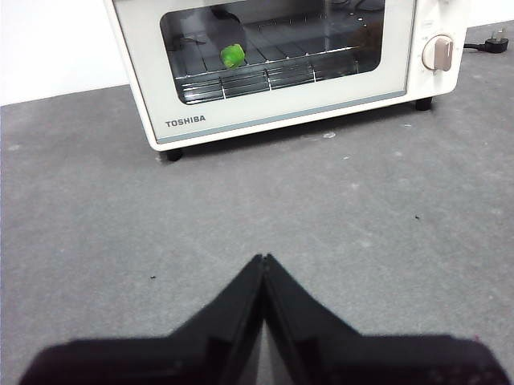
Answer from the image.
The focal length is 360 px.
Operator: Along the approach vector, what's the offset from the TCP to the oven at x=289, y=65?
Robot: Something like 305 millimetres.
Operator: From the wrist camera view, is the oven at x=289, y=65 on the gripper's left side?
Robot: nope
Operator: In the end effector frame, what up/down move lines me up with the oven at x=289, y=65?
Robot: Around 63 millimetres up, I think.
